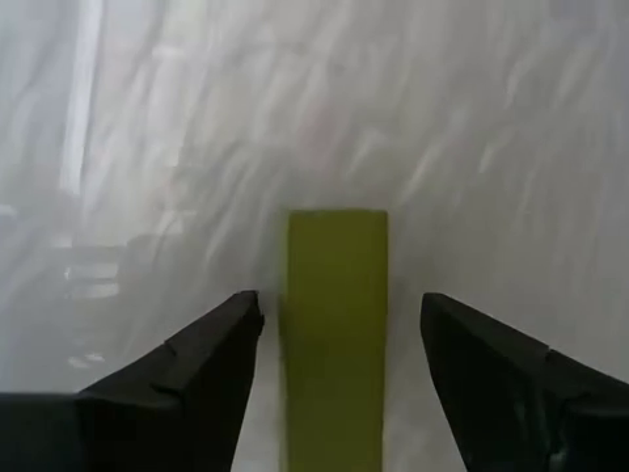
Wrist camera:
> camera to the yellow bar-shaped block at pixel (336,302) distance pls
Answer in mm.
103 millimeters.
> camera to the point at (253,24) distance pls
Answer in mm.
102 millimeters.
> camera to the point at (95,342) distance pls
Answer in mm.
103 millimeters.
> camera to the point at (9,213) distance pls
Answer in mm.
95 millimeters.
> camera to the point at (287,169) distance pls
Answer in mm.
108 millimeters.
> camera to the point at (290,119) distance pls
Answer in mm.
107 millimeters.
